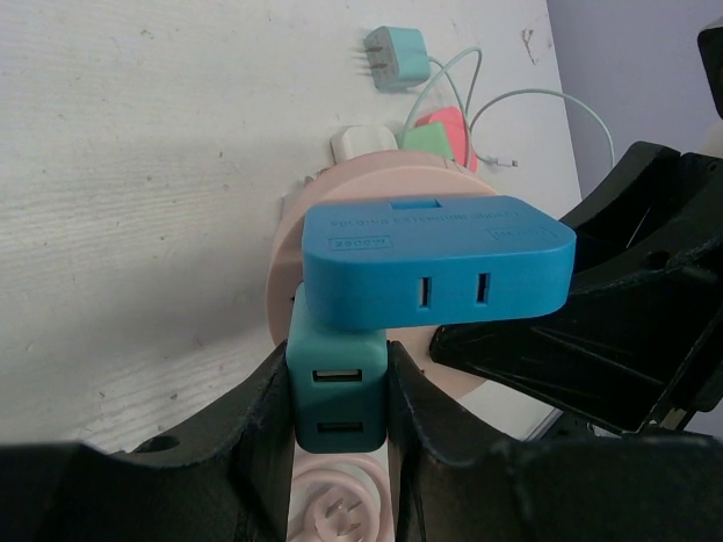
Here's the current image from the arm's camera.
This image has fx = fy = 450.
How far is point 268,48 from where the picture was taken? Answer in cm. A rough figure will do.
29 cm

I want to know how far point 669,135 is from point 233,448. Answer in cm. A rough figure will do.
73 cm

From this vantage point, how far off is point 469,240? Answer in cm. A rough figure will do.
10 cm

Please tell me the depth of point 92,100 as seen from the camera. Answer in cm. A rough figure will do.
21 cm

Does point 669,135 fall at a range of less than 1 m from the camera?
Yes

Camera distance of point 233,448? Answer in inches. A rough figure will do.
3 in

